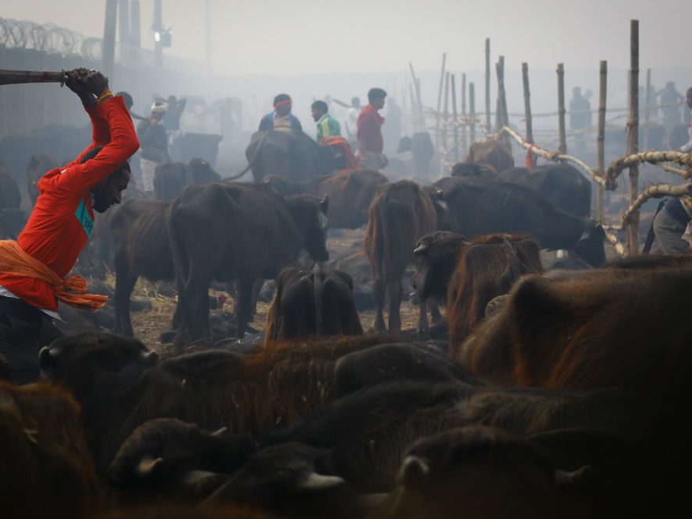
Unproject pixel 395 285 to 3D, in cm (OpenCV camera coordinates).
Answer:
(53, 28, 923)

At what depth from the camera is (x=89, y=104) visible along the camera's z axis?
479 cm

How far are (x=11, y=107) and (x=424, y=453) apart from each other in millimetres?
20478

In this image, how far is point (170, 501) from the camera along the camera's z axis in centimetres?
274

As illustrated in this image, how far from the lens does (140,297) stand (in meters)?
11.2

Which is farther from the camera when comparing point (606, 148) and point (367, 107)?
point (606, 148)

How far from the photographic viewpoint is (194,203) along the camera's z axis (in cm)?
861

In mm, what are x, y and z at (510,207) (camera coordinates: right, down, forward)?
(2016, -634, 10502)

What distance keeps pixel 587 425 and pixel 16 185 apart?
12680mm

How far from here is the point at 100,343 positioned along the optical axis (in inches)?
156

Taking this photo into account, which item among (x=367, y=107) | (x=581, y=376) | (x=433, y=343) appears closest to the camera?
(x=581, y=376)

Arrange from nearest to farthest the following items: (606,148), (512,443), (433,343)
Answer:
(512,443) → (433,343) → (606,148)

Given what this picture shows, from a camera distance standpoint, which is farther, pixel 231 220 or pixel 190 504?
pixel 231 220

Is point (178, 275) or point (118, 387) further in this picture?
point (178, 275)

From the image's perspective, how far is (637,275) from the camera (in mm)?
3889

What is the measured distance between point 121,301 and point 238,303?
145cm

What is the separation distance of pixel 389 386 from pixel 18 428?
131 cm

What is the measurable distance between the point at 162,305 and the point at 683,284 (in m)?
8.24

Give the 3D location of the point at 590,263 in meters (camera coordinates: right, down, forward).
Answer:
(3.03, 0.05, 10.63)

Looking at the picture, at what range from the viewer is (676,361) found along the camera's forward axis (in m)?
3.17

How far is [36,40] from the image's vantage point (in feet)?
68.6

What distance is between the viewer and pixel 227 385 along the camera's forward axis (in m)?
3.72

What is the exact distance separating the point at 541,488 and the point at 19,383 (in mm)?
3603
